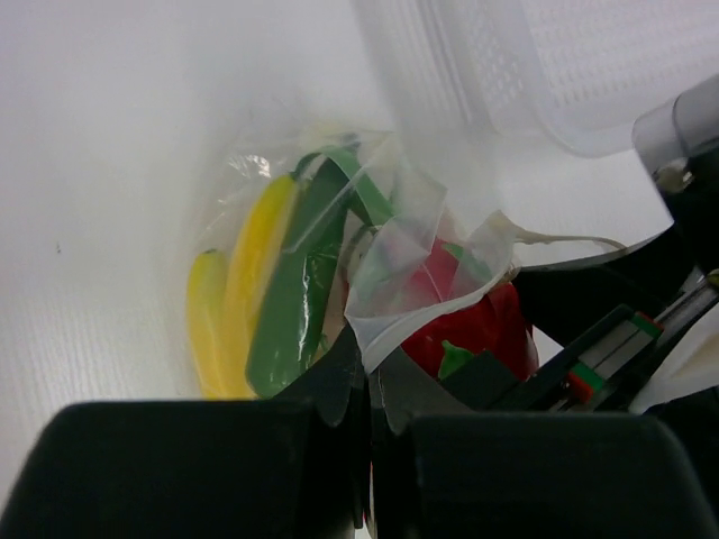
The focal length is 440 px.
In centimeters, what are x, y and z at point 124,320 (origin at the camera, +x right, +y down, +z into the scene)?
(-15.2, 3.2, 27.4)

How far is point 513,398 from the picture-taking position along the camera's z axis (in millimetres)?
101

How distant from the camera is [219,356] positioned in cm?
23.1

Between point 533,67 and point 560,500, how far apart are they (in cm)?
23.9

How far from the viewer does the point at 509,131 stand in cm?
33.2

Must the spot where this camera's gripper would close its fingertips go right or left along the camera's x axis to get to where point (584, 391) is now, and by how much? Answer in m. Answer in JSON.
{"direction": "right", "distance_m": 0.049}

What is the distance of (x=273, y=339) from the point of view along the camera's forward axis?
20.5 centimetres

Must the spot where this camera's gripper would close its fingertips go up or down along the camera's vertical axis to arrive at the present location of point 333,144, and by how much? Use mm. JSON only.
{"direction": "up", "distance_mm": 106}

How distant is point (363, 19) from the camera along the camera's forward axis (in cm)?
30.8

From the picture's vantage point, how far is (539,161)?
1.109 feet

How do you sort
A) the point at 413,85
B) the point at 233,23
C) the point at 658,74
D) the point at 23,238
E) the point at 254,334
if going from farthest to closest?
the point at 658,74
the point at 413,85
the point at 233,23
the point at 23,238
the point at 254,334

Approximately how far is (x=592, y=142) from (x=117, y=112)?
28.2 cm

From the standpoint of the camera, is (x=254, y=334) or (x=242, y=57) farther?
(x=242, y=57)

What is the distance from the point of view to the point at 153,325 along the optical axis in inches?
10.93

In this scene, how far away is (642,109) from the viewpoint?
14.10 inches

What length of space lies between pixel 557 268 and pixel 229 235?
0.198 m

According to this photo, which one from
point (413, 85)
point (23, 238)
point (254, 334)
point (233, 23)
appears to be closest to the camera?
point (254, 334)

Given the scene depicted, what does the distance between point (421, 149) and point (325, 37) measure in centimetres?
10.2

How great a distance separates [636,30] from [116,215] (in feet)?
1.383

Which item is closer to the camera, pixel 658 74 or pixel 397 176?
pixel 397 176

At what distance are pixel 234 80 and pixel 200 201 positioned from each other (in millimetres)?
84

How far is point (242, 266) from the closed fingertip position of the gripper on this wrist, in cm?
10.2

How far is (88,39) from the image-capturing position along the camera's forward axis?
27.0 cm

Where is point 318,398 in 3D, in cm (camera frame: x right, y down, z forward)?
(-0.9, 2.4, 8.1)

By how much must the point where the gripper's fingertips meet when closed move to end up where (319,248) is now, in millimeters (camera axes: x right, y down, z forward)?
(-24, -30, 71)

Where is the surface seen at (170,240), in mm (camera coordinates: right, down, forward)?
(-125, -19, 280)

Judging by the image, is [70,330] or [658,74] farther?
[658,74]
